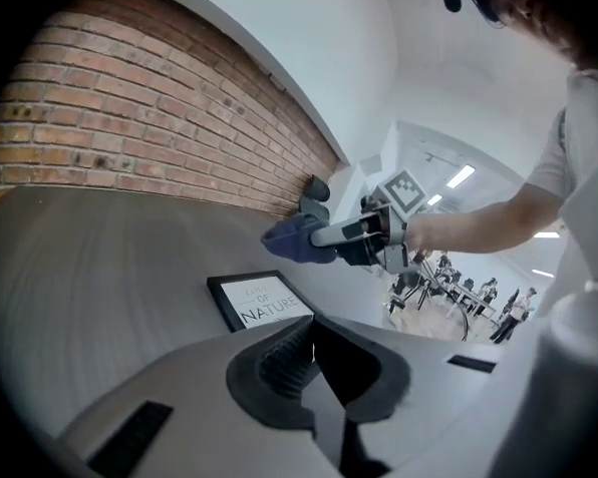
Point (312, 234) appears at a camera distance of 8.5 inches.
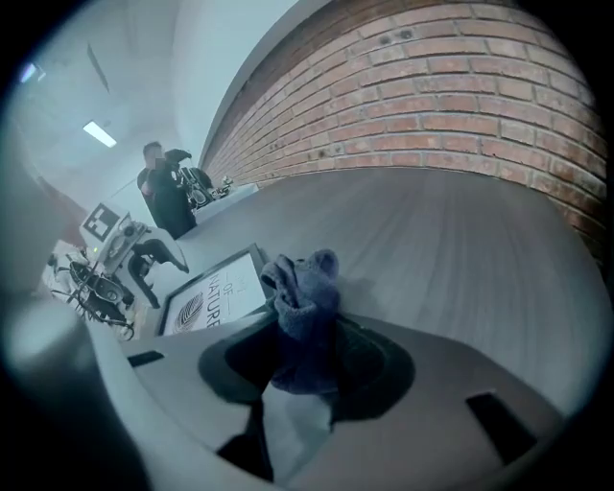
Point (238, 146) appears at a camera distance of 43.9 inches.
